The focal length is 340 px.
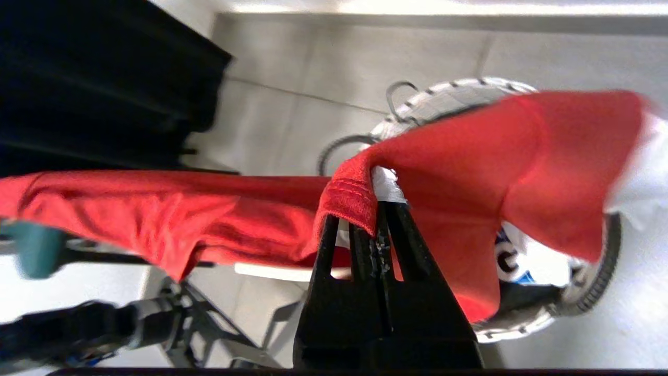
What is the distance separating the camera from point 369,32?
101.6 cm

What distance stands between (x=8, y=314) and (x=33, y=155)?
4.511 feet

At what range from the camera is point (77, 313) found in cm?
56.5

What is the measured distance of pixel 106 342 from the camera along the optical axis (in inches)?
22.43

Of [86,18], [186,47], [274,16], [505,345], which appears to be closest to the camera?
[86,18]

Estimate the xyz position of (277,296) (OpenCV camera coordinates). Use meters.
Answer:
(-0.208, 0.377, 1.177)

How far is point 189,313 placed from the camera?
0.66 m

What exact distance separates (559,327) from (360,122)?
2.281 ft

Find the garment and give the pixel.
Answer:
(355, 199)

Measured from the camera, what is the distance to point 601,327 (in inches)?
24.08

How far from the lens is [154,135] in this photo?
0.55 metres

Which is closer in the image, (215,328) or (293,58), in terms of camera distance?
(215,328)

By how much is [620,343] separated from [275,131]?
1112 millimetres

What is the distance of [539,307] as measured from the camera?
0.40 metres

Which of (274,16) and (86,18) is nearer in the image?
(86,18)

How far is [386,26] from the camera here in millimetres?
964

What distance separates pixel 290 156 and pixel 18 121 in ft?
2.67

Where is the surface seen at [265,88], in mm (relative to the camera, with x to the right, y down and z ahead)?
(-280, -399, 1328)
